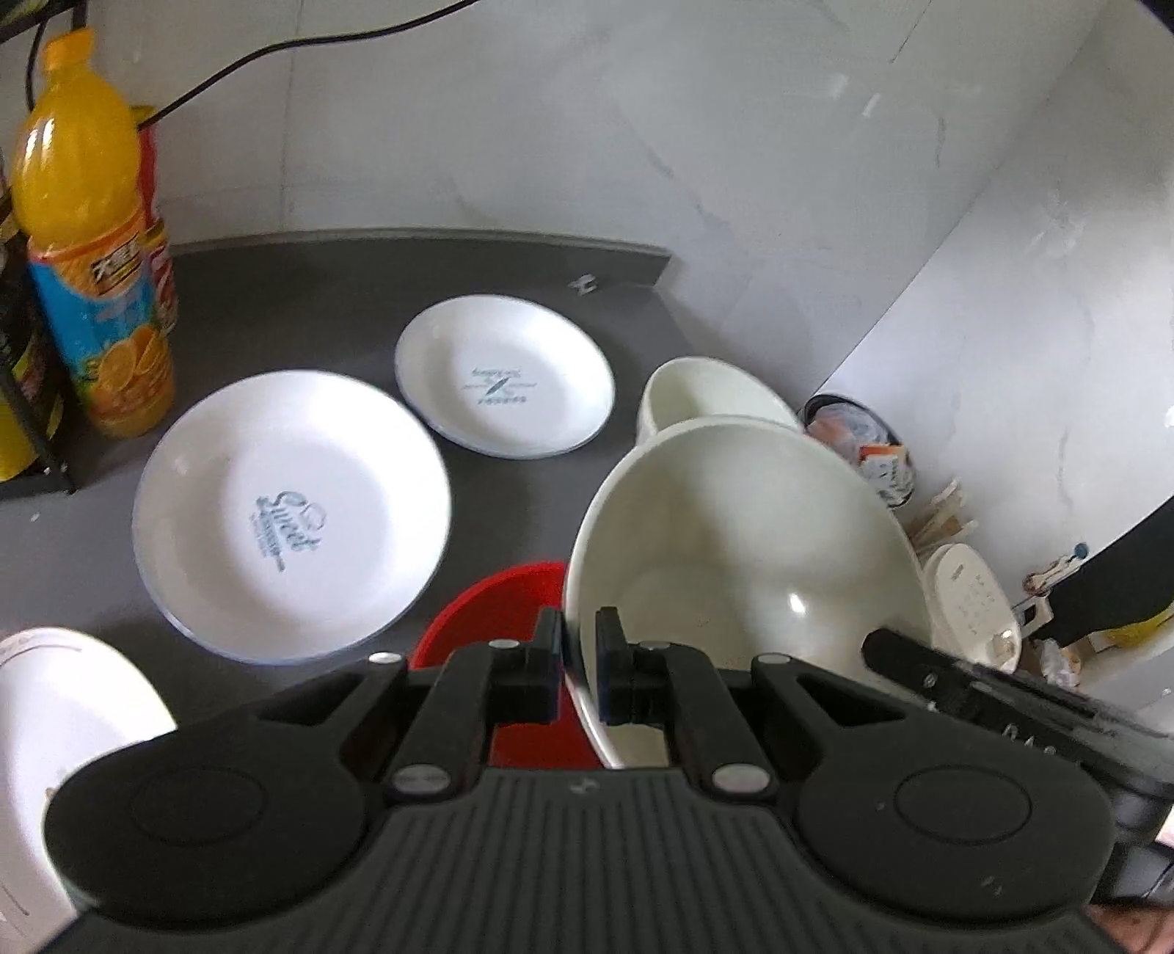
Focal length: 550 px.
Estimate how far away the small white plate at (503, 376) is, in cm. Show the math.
Actual span: about 17.6 cm
Edge pixels: (395, 352), (613, 402)
Span in the image = sqrt((613 - 395)^2 + (402 - 352)^2) = 224 px
Distance from the camera = focal length * actual span / span in the image = 550 * 17.6 / 224 = 43.2 cm
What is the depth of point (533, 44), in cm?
33.4
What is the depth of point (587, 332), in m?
0.529
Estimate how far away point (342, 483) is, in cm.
34.3
